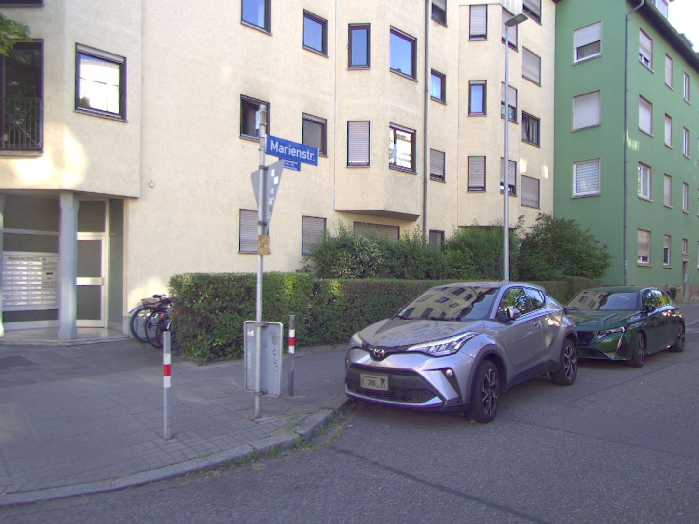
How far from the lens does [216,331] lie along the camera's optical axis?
7677mm

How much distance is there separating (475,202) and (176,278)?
1270 centimetres

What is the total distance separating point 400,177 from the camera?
1418 centimetres

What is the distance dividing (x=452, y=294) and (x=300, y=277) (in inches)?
116

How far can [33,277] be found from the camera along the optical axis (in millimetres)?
10778

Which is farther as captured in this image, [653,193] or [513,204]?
[653,193]

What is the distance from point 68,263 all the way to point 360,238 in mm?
6478

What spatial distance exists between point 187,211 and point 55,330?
356 cm

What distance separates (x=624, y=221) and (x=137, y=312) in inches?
797

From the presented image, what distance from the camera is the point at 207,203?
36.2 feet

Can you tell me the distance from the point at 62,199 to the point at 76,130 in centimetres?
131

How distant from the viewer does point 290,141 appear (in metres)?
5.27

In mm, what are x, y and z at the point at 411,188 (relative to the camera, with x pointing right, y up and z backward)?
(1871, 2131, -14530)

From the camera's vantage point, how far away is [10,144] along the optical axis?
8749 millimetres

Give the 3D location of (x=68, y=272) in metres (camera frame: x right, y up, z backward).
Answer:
(-5.54, -0.20, -9.19)

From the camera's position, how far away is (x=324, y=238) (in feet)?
39.8

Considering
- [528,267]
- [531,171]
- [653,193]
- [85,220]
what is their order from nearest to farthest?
[85,220], [528,267], [531,171], [653,193]

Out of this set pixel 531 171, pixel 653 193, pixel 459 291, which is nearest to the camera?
pixel 459 291

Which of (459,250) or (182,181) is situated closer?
(182,181)

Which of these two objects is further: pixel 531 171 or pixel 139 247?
pixel 531 171

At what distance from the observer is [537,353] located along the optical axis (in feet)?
21.3

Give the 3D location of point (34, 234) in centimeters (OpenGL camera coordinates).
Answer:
(-732, 61, -1081)

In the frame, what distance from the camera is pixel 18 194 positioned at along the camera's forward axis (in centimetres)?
1059
